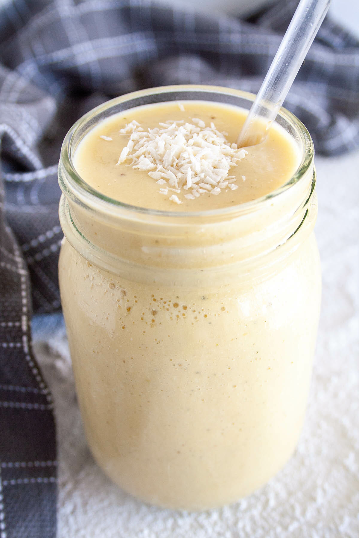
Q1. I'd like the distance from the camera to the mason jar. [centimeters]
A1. Approximately 25.6 cm.

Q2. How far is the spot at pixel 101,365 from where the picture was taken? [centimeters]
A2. Approximately 27.7 cm.

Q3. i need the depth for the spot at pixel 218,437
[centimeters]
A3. Approximately 28.7 cm.

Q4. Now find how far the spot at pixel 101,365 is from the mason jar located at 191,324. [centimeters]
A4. Approximately 3.8 cm.

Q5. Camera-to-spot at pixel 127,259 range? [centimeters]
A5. Approximately 25.2 cm.

